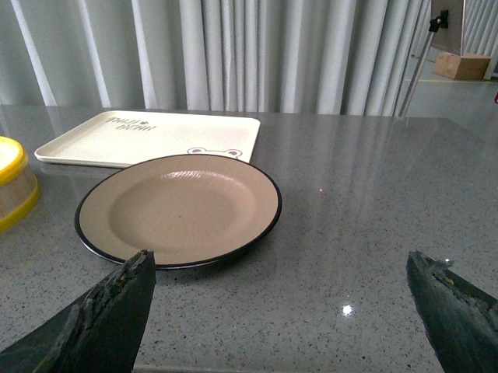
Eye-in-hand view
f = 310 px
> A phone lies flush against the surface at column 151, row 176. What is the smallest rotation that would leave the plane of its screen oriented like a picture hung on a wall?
approximately 56°
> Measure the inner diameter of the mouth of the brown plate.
approximately 20.3cm
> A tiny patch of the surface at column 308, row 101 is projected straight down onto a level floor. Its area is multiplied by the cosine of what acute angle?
approximately 88°
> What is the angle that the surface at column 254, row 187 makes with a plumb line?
approximately 61°
